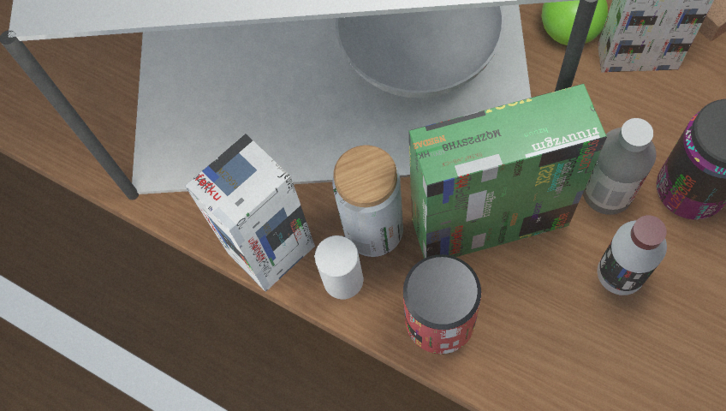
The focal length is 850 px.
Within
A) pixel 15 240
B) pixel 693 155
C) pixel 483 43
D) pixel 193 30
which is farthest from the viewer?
pixel 15 240

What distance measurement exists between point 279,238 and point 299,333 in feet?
2.752

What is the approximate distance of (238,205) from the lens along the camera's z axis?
0.764 metres

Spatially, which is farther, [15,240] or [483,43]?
[15,240]

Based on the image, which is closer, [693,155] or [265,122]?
[693,155]

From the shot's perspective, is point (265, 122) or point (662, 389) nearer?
point (662, 389)

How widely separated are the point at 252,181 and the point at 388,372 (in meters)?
0.927

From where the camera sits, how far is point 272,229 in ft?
2.706

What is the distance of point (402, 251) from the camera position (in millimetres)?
937

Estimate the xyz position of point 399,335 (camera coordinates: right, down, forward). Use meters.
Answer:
(0.039, 0.137, 0.901)

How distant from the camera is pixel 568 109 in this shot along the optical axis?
75.1 cm

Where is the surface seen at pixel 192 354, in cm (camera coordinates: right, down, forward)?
(-33.3, 29.2, 166.1)

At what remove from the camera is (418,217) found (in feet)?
2.867

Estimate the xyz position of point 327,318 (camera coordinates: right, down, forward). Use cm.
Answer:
(-3.8, 12.1, 91.3)

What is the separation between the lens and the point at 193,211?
972mm

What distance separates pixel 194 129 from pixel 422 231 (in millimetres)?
315

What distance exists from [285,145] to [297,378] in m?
0.755

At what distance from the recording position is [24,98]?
1046 millimetres

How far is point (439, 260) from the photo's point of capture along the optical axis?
81.4 cm

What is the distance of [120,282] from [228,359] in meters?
0.281

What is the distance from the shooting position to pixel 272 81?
1.024 meters

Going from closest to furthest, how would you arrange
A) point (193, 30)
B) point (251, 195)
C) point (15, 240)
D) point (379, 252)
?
1. point (251, 195)
2. point (379, 252)
3. point (193, 30)
4. point (15, 240)

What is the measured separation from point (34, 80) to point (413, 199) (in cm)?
37.8
